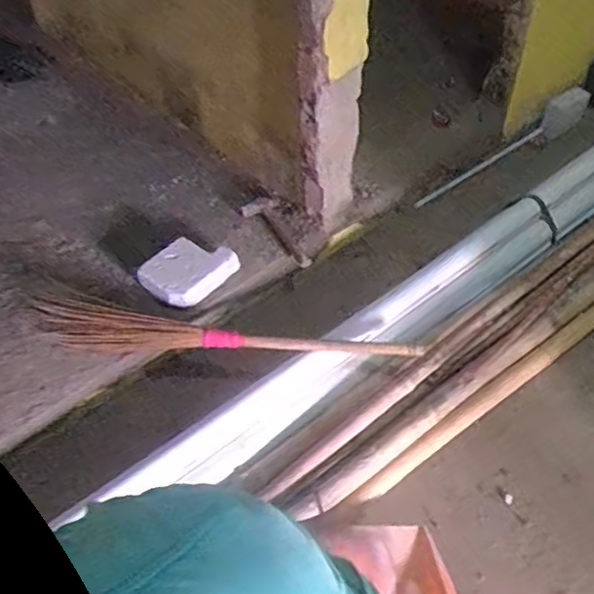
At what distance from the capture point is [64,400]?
5.390 ft

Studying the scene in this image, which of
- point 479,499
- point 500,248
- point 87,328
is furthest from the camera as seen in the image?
point 500,248

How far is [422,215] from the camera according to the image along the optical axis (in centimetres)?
229.4

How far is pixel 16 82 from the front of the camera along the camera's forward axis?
2.215 metres

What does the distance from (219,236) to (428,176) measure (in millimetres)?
775

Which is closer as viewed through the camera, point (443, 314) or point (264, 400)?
point (264, 400)

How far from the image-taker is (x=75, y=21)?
69.60 inches

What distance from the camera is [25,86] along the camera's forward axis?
219.5 centimetres

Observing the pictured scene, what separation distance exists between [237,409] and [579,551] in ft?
2.871

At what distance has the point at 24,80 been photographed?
2187mm

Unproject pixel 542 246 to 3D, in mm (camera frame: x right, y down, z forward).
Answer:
(795, -162, 2024)

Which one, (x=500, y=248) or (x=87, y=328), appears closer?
(x=87, y=328)

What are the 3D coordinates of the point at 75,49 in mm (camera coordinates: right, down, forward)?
(-696, -778, 1965)

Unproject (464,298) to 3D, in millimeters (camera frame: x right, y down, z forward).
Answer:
(503, 4, 1873)

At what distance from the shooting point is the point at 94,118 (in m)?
2.116

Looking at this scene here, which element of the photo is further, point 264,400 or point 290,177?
point 290,177

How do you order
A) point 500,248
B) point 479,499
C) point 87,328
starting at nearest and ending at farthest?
point 479,499 < point 87,328 < point 500,248

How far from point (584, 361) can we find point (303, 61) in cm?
115.6

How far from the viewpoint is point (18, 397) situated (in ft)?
5.273

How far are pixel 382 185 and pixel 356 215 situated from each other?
0.131 m

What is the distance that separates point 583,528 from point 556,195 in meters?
1.204

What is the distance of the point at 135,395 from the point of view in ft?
5.673

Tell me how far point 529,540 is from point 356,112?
1.214 metres
